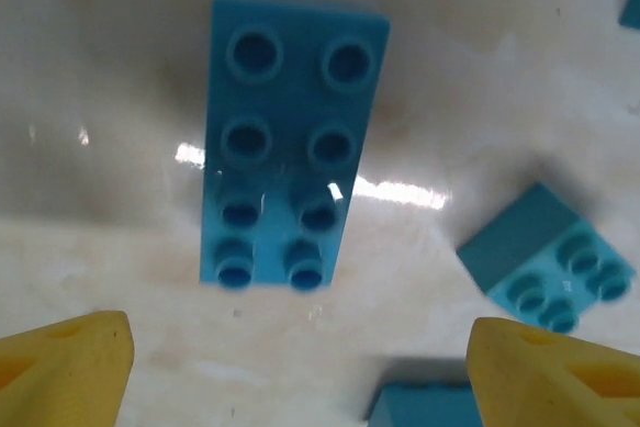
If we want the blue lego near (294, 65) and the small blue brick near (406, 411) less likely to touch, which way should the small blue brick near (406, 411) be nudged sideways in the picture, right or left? Right.
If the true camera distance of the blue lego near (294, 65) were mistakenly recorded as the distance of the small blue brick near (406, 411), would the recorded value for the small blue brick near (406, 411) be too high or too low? Too low.
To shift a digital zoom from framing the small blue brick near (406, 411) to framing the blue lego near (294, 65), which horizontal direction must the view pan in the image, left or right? Left.
